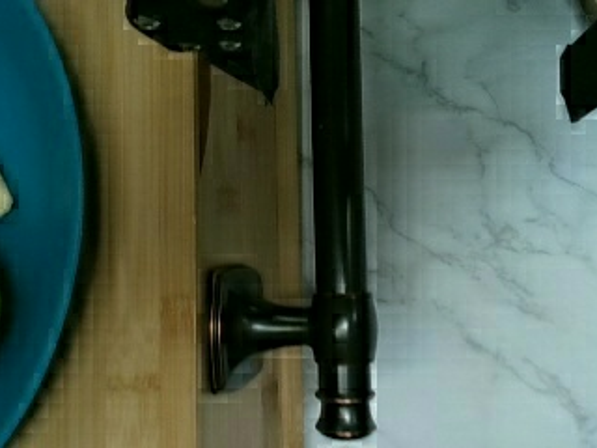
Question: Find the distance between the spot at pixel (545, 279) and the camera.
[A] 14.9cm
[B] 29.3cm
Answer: [B]

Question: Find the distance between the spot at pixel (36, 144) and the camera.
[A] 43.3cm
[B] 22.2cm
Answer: [B]

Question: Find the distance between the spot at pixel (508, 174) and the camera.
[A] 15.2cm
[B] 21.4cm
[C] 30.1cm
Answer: [C]

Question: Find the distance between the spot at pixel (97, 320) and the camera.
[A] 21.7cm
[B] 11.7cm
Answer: [A]

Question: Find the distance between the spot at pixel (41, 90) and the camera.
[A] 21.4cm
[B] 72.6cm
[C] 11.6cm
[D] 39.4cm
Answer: [A]

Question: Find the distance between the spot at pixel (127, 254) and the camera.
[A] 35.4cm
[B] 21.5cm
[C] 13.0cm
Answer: [B]

